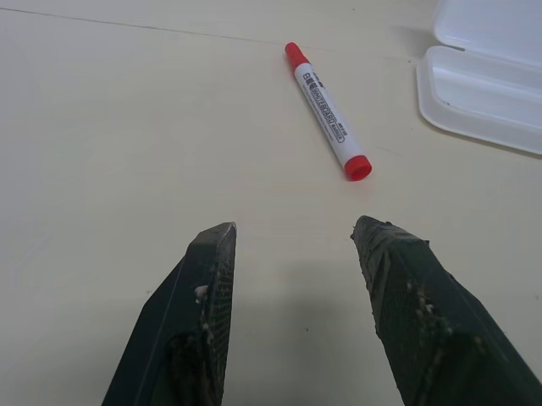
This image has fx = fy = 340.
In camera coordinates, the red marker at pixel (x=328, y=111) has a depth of 20 cm.
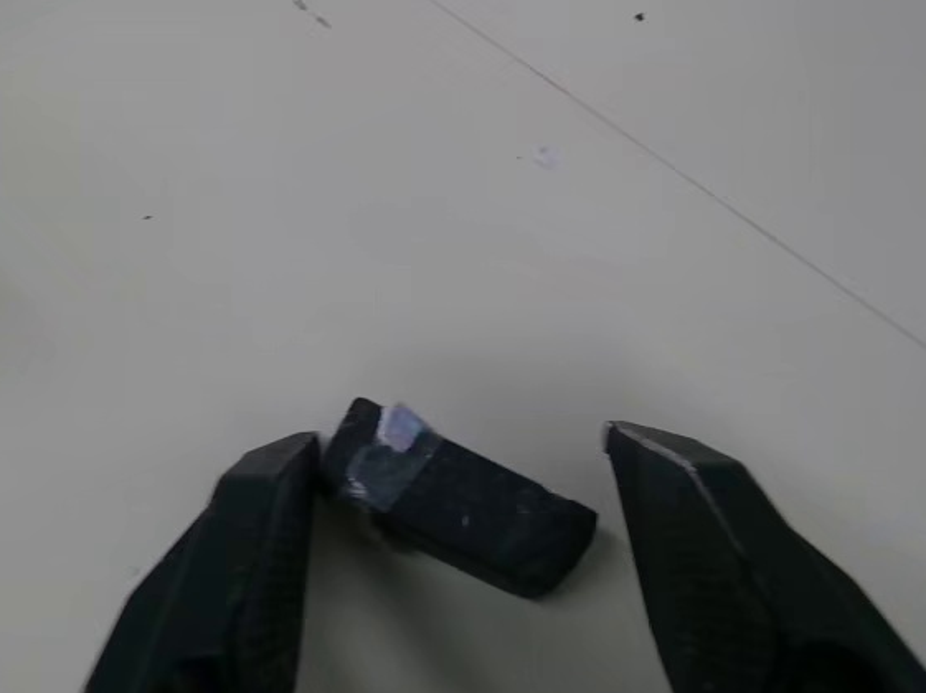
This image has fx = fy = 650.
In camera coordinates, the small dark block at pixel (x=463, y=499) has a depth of 9 cm.
